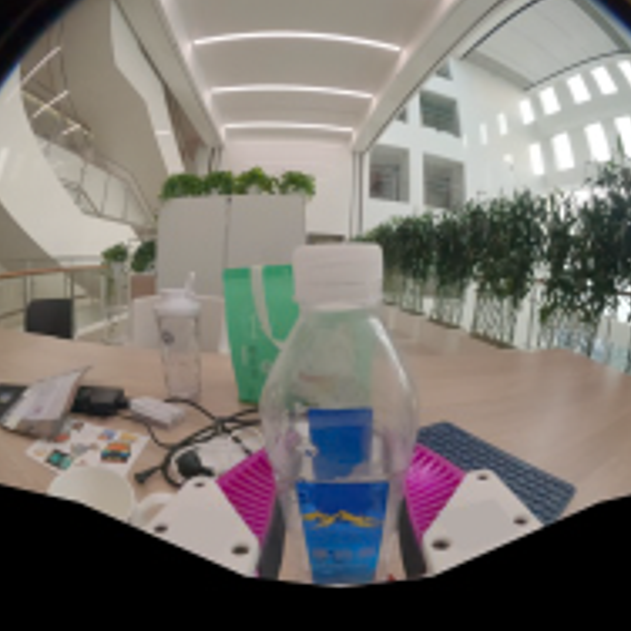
Operator: How much distance separates the camera from the point at 397,300, in m? Reply in plain English.
Robot: I'd say 4.49 m.
Operator: Can you tell if the point at 333,216 is closer to the camera than the point at 213,384?
Robot: No.
Operator: Measured from the camera, is the point at 239,323 farther than the point at 186,162?
Robot: No.
Operator: Determine whether the point at 333,179 is located at a distance greater than 3 m from the camera.
Robot: Yes.
Operator: What is the distance between the point at 333,216 and the point at 239,323, measured point to point, in m? Reply in plain English.
Robot: They're about 7.42 m apart.
Operator: Say how far the point at 370,85 is from the point at 333,179. (in m) Reply in plain English.
Robot: It's about 2.89 m.
Operator: Find out if the point at 370,85 is farther than 4 m from the camera
Robot: Yes.
